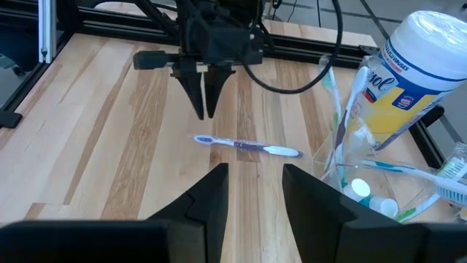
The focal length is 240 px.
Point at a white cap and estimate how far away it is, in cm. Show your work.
Position in the image: (358, 189)
Edge pixels: (350, 182), (363, 197)
Apparent size = √((363 − 350)² + (197 − 182)²) = 20 px
True size ≈ 2.2 cm
Distance = focal length × true size / apparent size = 240 × 2.2 / 20 = 26.4 cm
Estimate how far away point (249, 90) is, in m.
0.488
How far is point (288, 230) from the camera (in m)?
0.330
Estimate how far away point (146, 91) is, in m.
0.446
